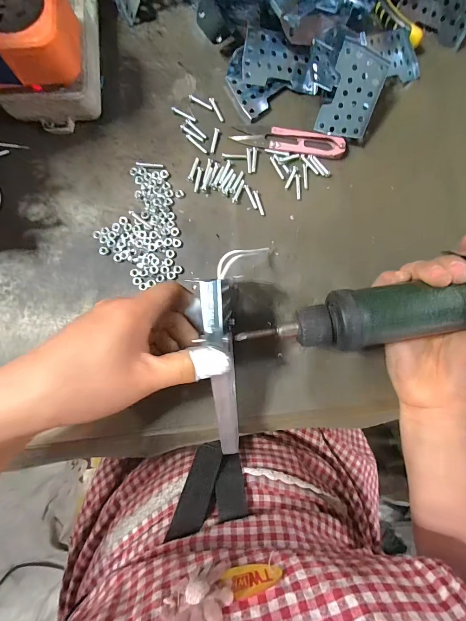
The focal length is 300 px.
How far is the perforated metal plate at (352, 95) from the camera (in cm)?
26.8
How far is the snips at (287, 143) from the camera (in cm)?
27.6
